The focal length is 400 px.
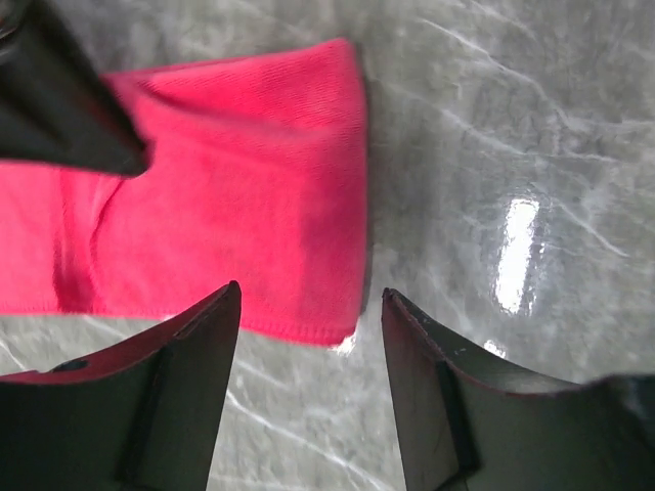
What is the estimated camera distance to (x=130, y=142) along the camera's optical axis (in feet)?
0.646

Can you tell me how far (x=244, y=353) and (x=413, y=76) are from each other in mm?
177

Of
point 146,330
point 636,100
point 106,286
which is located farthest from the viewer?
point 106,286

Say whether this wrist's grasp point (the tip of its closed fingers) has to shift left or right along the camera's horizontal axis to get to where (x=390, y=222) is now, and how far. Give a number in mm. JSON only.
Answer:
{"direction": "right", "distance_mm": 38}

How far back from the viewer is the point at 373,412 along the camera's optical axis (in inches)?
8.93

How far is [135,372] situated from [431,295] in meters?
0.159

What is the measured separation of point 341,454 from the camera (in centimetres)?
23.8

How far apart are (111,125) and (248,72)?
0.068 meters

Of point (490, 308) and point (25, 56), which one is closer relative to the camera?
point (25, 56)

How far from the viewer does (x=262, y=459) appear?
9.99 inches

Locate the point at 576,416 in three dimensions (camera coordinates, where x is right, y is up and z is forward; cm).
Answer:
(2.5, -1.7, 4.0)

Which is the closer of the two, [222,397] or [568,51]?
[222,397]

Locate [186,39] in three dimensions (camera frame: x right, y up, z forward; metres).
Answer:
(-0.072, 0.108, 0.206)

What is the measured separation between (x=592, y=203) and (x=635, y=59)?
0.194ft

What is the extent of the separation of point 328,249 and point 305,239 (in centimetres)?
1.2

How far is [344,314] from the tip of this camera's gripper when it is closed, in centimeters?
5.1

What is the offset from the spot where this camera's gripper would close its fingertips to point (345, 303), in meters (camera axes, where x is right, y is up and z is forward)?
(0.015, -0.009, 0.046)

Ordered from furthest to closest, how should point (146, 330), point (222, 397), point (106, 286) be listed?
point (106, 286) > point (222, 397) > point (146, 330)

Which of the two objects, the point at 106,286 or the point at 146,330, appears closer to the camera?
the point at 146,330

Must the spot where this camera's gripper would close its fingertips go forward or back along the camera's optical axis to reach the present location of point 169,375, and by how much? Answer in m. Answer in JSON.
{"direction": "back", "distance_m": 0.065}

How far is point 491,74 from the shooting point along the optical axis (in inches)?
6.90

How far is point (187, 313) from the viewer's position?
112 mm

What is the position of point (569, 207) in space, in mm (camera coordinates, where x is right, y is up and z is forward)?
(110, 18, 179)

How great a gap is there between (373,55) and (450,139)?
0.175 feet

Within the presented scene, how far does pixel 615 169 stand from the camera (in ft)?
0.562

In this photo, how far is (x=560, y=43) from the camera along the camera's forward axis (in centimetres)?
16.6

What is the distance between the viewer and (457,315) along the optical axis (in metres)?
0.202
